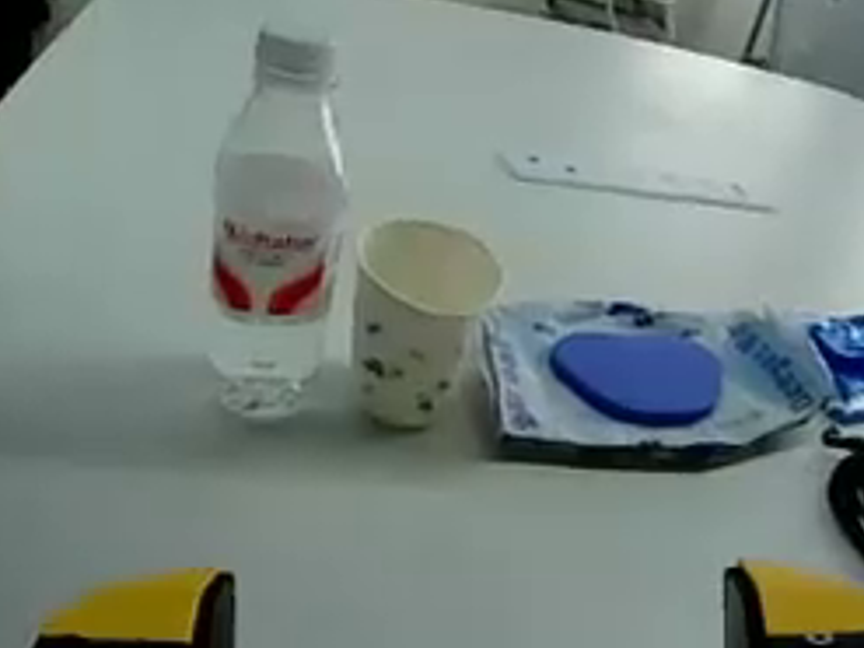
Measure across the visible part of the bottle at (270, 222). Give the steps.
Real span ≈ 4.9 cm
Opposite edges: (216, 220), (342, 226)
Apparent span = √((342 − 216)² + (226 − 220)²) = 126 px
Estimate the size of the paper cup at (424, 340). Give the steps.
Real span ≈ 9.7 cm
Opposite edges: (420, 427), (430, 220)
Apparent span = √((430 − 420)² + (427 − 220)²) = 207 px
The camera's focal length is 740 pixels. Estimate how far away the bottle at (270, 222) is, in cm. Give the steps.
Depth = focal length × real span ÷ apparent span = 740 × 4.9 ÷ 126 = 28.8 cm
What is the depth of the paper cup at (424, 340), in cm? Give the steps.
Depth = focal length × real span ÷ apparent span = 740 × 9.7 ÷ 207 = 34.7 cm
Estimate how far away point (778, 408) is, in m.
0.404
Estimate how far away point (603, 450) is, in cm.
36.4
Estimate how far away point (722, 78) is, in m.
1.138
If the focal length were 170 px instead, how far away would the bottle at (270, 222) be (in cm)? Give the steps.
Depth = focal length × real span ÷ apparent span = 170 × 4.9 ÷ 126 = 6.6 cm
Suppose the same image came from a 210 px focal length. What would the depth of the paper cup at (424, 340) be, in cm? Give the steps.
Depth = focal length × real span ÷ apparent span = 210 × 9.7 ÷ 207 = 9.8 cm
